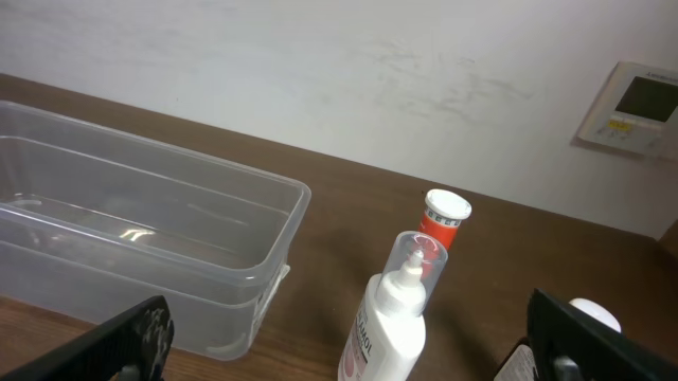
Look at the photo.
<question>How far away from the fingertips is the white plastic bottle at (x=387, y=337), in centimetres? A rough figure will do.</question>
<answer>11 centimetres</answer>
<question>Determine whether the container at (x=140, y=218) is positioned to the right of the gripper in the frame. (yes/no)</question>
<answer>No</answer>
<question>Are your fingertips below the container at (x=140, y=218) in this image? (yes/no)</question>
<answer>Yes</answer>
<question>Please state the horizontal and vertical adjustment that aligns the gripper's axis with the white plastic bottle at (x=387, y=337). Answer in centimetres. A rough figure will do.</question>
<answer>Right: 3 centimetres and down: 8 centimetres</answer>
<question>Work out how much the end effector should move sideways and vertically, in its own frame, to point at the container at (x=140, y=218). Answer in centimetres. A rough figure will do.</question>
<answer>Left: 20 centimetres and down: 10 centimetres</answer>
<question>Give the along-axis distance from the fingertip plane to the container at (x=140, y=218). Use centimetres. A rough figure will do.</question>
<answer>24 centimetres</answer>
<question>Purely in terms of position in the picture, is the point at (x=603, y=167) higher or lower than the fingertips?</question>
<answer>Higher</answer>
